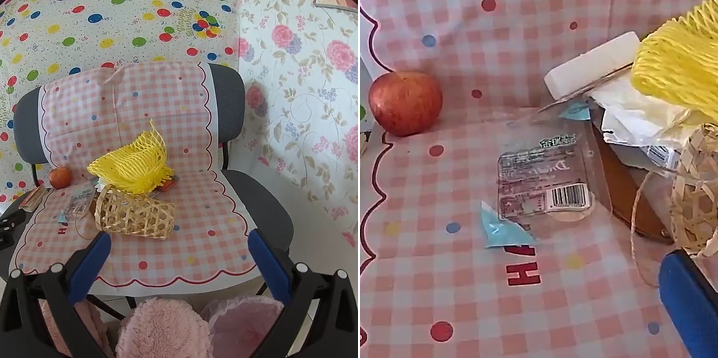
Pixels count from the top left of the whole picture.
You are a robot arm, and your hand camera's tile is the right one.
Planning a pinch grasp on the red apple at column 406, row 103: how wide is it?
about 7.9 centimeters
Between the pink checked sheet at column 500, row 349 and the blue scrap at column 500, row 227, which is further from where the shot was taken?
the blue scrap
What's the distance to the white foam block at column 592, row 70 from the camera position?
about 38.0 centimeters
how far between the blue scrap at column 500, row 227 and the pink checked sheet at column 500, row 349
about 10.0 centimeters
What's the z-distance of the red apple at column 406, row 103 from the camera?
about 39.8 centimeters
